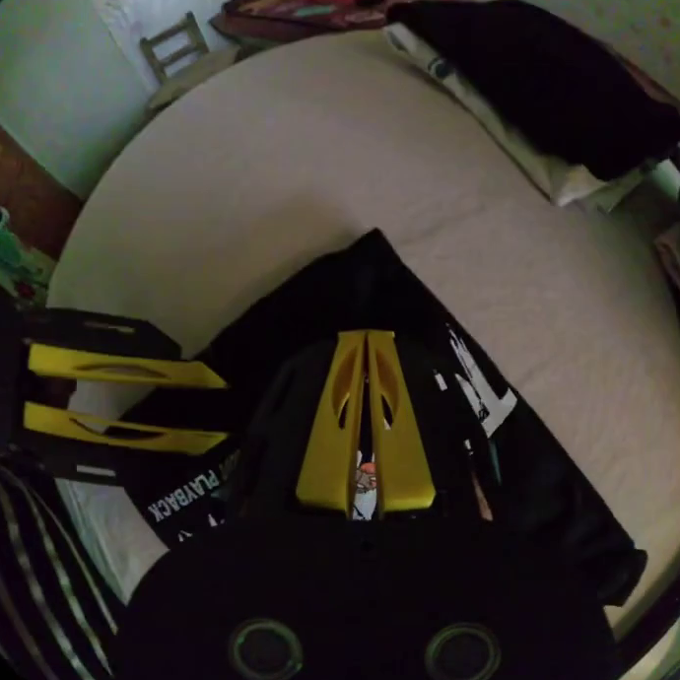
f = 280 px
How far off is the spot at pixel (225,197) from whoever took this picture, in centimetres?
26.4 centimetres

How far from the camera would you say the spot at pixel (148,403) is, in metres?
0.191 metres

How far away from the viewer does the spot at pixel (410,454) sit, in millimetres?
68 millimetres

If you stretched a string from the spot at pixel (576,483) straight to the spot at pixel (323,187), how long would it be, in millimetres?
349 millimetres

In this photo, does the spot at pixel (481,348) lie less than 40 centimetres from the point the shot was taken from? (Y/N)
Y

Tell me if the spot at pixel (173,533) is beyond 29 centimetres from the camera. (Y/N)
N

